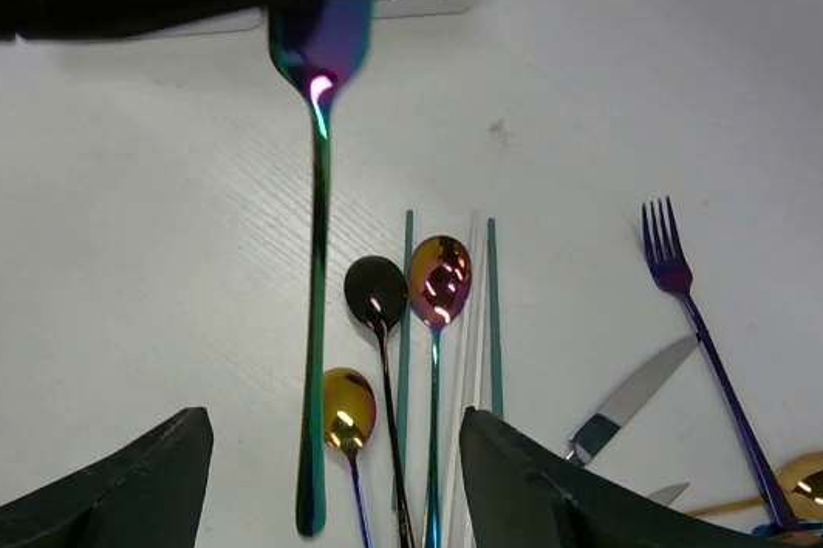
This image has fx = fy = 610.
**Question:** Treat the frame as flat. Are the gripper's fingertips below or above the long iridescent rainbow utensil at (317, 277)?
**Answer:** Below

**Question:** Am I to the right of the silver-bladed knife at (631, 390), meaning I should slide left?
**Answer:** No

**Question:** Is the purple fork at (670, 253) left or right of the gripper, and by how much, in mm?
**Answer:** Right: 212 mm

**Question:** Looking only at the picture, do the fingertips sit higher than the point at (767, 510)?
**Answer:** Yes

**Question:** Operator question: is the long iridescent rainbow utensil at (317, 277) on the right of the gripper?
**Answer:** No

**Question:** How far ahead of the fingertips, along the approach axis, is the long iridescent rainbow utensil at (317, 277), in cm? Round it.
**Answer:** 20 cm

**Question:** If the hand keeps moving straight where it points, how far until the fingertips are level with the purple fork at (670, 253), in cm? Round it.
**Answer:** 21 cm

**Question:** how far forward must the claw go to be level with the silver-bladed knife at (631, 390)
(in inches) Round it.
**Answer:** 5 in

